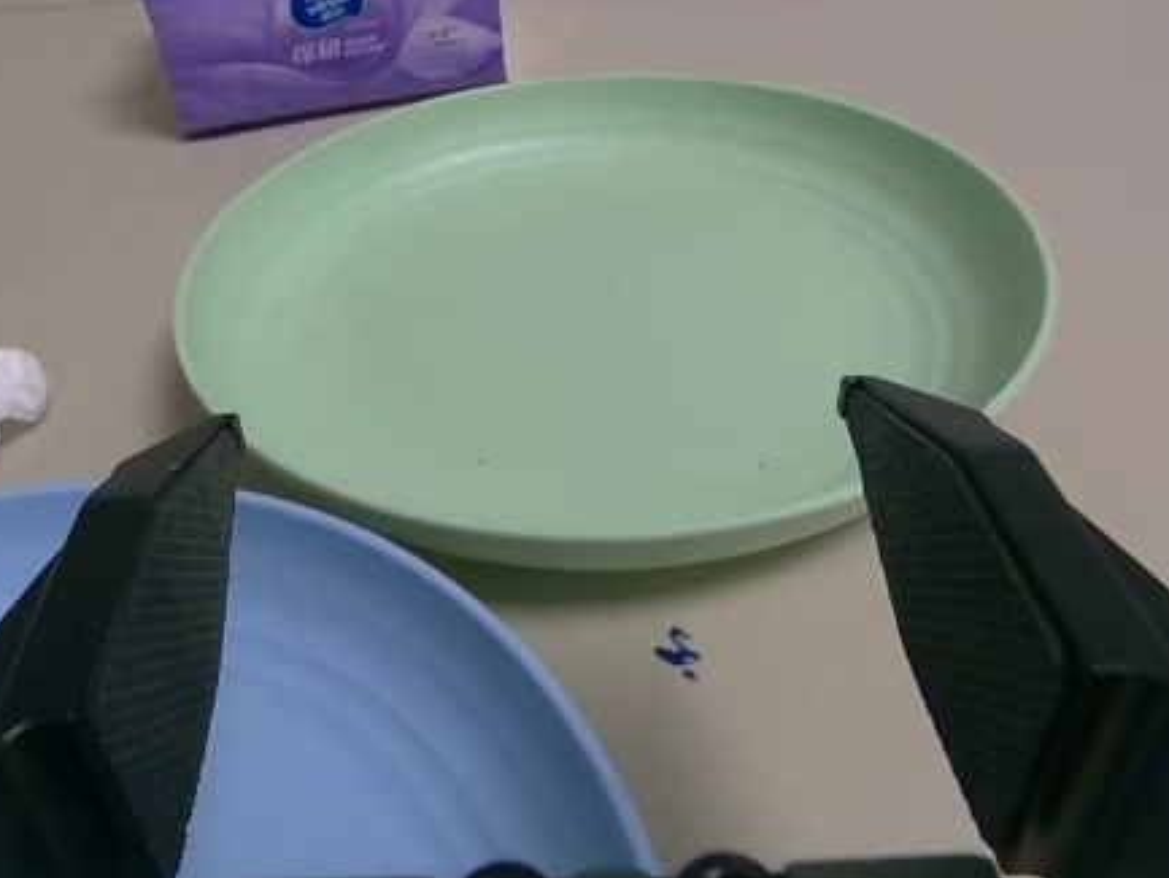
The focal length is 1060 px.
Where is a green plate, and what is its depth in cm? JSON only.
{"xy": [614, 303], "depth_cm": 26.6}
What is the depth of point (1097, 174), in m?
0.310
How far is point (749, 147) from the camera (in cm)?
31.0
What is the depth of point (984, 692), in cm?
9.1
